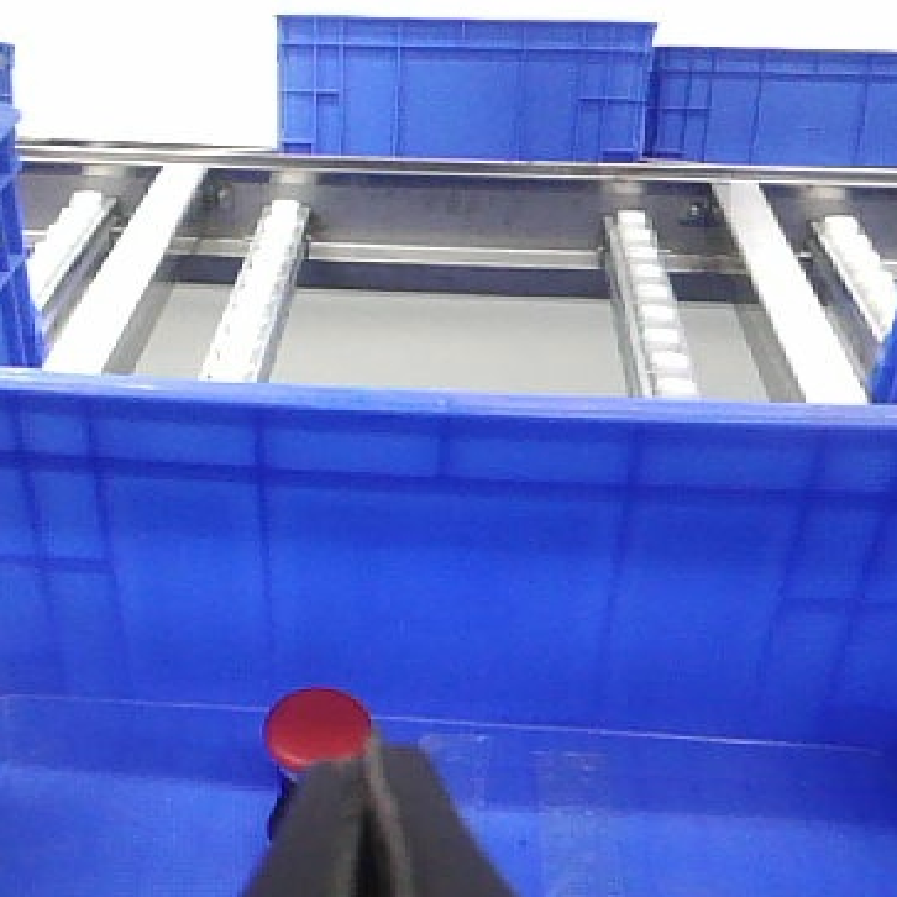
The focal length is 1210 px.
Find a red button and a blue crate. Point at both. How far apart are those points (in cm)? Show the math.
Red button: pixel (315, 725), depth ≈ 43.2 cm
Blue crate: pixel (369, 85), depth ≈ 143.0 cm
Difference in the image plane ≈ 57.8 cm
Depth difference = 143.0 - 43.2 = 99.8 cm
Total distance = √(difference in the image plane² + depth difference²) = √(57.8² + 99.8²) = 115.3 cm
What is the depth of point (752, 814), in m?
0.49
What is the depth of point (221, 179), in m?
1.10
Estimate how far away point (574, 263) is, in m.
1.09
